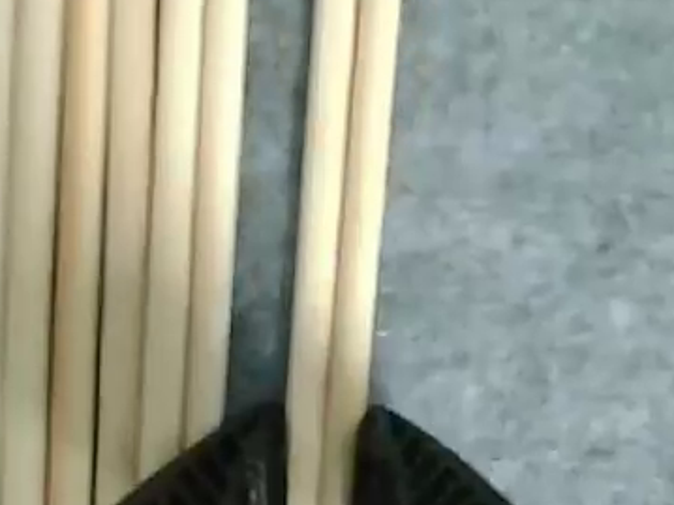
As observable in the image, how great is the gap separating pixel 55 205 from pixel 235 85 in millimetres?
29

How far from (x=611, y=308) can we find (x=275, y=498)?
2.13 inches

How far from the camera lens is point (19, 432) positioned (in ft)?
0.38

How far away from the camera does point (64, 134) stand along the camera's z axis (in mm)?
115

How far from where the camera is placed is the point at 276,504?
0.360 ft

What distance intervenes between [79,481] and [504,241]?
0.07m

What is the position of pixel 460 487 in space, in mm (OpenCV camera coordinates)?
(15, 29, 102)

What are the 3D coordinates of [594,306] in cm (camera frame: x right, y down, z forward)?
(3.7, 0.8, 12.0)

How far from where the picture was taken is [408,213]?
0.12 m

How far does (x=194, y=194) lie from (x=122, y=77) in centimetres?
1.8

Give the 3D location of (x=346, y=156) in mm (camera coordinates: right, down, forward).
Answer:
(1, -13, 116)

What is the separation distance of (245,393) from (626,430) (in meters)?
0.06

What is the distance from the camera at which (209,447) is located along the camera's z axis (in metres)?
0.10

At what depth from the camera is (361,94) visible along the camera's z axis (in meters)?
0.12

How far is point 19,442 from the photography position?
0.12m

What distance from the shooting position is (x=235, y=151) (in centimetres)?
11.5

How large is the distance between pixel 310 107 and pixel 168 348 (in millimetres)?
38

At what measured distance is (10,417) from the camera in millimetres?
116
